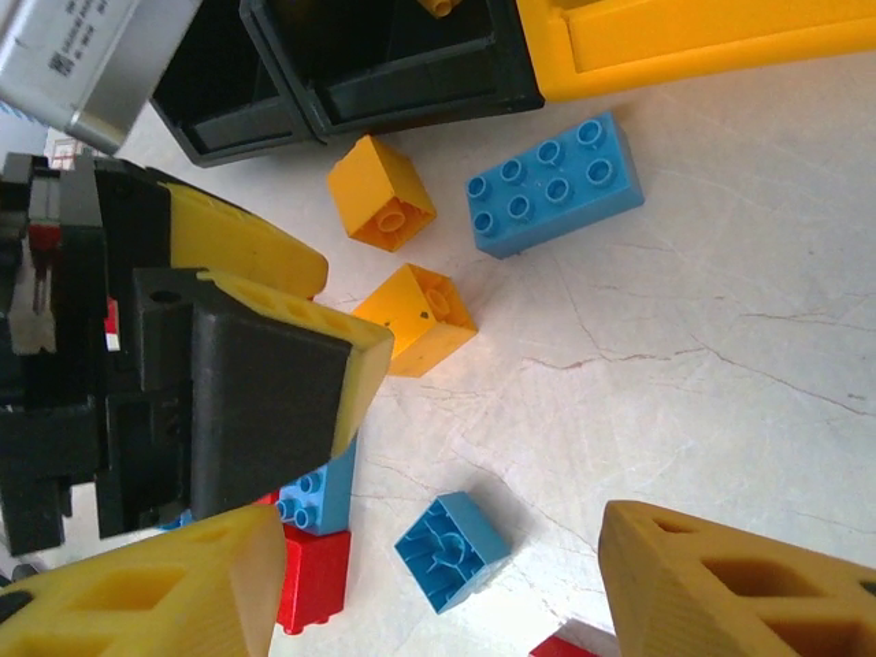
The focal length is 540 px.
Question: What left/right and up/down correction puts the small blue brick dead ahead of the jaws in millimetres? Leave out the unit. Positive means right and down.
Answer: (6, 104)

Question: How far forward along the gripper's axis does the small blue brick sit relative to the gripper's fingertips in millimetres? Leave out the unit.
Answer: 87

